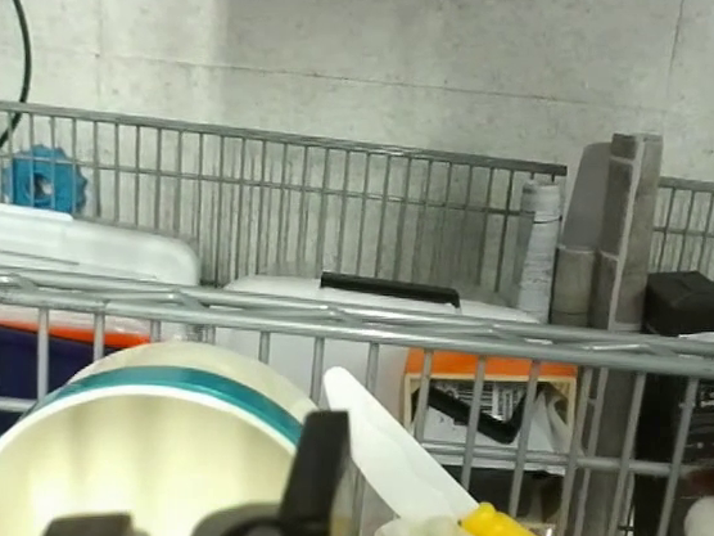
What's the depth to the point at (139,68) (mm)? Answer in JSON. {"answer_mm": 1072}
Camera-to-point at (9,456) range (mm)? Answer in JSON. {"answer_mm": 303}
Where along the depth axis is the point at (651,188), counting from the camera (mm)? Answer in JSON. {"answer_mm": 880}
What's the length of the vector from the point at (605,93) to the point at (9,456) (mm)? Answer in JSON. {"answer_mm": 863}
